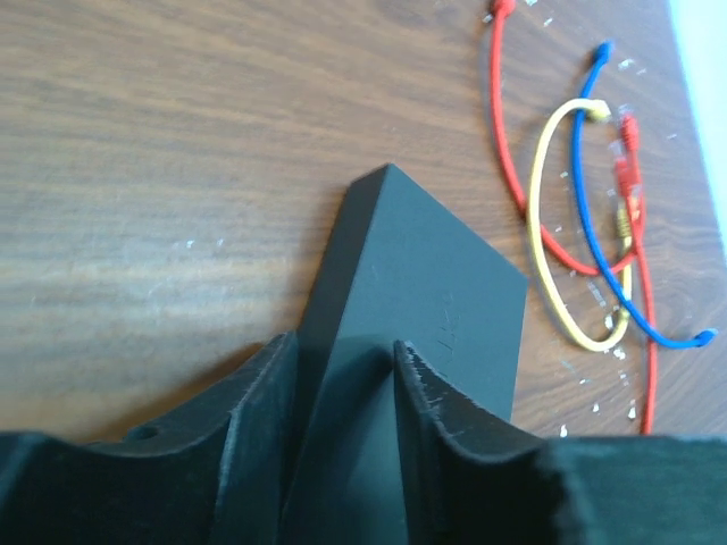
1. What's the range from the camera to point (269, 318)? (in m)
0.154
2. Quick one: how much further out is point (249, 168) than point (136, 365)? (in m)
0.034
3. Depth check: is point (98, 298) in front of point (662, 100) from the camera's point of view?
yes
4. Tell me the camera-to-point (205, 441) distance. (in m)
0.067
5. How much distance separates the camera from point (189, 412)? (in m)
0.085
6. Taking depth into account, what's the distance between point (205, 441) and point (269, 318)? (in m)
0.089
